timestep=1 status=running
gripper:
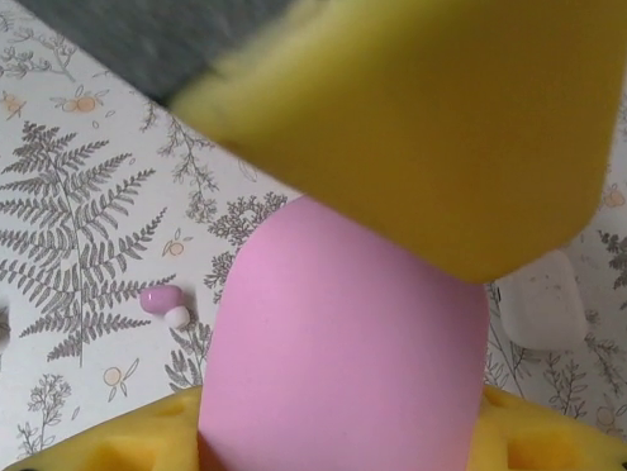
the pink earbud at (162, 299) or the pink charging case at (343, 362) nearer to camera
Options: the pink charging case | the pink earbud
the pink charging case
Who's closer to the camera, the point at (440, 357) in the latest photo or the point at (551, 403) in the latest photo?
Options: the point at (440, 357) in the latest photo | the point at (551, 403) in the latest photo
the point at (440, 357) in the latest photo
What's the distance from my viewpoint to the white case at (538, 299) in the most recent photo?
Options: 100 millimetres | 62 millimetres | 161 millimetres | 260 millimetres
260 millimetres
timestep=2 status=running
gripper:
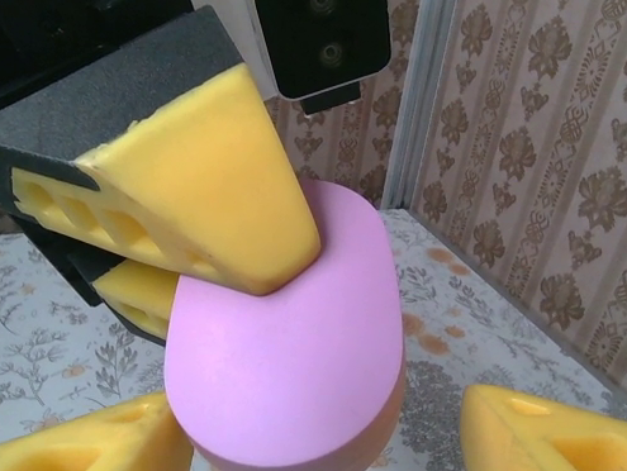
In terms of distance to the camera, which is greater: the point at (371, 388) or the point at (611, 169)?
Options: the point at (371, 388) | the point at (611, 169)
the point at (611, 169)
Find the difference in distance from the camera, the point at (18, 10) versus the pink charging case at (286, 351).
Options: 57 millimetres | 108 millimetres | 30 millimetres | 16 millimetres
30 millimetres
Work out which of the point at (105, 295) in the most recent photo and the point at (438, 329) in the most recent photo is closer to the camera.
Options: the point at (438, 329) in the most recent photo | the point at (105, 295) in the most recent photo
the point at (105, 295) in the most recent photo
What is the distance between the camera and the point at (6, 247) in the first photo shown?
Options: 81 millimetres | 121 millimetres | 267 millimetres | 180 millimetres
267 millimetres
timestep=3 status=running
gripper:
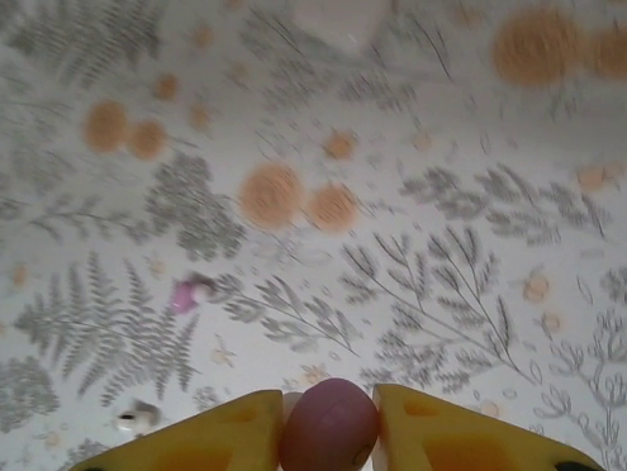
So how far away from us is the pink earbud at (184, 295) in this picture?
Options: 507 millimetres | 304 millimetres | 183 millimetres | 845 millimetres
304 millimetres
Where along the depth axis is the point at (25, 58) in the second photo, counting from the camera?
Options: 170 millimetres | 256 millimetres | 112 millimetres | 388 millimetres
112 millimetres
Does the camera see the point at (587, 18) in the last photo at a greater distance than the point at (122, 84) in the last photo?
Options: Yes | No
No
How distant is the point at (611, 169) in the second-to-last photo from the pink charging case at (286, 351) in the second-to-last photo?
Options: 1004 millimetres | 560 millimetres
560 millimetres
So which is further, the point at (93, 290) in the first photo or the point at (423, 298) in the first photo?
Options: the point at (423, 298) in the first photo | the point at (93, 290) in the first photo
the point at (93, 290) in the first photo
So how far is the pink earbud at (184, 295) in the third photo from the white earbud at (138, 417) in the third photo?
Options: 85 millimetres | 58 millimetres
85 millimetres
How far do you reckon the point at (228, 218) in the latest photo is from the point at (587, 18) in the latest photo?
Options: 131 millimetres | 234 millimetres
234 millimetres
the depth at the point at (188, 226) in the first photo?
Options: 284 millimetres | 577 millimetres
284 millimetres
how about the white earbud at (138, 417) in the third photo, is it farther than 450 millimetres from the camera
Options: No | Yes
No
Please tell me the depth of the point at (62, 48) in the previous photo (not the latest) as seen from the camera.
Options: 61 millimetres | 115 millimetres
115 millimetres
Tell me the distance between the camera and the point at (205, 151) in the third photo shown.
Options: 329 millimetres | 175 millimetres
329 millimetres
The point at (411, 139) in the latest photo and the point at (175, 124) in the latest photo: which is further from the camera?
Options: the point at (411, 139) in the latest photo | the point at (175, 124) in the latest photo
the point at (175, 124) in the latest photo
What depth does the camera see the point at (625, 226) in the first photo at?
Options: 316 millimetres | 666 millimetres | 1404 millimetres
316 millimetres
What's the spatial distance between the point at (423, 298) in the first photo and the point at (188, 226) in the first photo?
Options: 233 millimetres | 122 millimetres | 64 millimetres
233 millimetres
